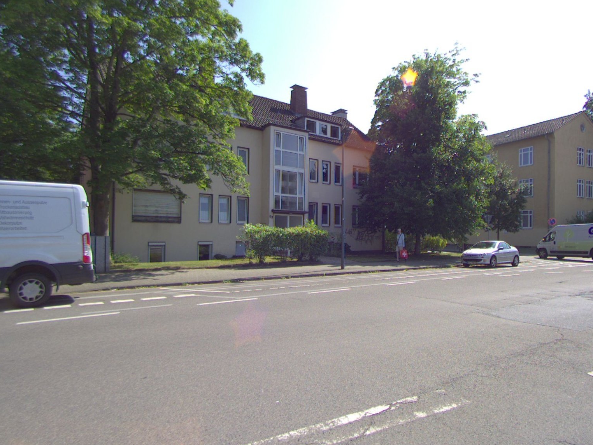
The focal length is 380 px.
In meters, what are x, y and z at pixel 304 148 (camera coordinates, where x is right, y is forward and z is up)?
(0.50, 24.33, 4.52)

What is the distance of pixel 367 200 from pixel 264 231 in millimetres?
10179

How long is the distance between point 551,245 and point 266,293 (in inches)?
1039

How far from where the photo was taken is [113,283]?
10673mm

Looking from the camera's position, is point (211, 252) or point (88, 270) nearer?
point (88, 270)

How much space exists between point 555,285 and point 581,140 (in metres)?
43.3

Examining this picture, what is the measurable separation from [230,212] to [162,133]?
8.22 m

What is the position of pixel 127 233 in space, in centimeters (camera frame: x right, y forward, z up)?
(-828, 1929, -52)

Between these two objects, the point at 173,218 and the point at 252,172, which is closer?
the point at 173,218

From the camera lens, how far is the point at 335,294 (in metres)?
9.28

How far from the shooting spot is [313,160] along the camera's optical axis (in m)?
26.1

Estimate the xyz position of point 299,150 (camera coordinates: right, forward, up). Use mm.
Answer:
(209, 24133, 4346)

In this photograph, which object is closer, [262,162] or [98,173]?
[98,173]

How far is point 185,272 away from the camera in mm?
13269

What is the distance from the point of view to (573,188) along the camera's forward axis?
42746 millimetres

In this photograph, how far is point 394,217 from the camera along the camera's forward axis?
23044mm

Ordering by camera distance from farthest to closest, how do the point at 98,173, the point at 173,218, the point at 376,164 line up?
the point at 376,164, the point at 173,218, the point at 98,173

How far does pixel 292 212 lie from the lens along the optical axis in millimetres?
23841

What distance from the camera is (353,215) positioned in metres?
26.6

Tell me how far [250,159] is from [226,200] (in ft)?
9.27

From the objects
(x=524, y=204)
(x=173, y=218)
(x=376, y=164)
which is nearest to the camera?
(x=173, y=218)

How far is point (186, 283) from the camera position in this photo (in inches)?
443

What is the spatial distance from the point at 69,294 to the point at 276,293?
189 inches
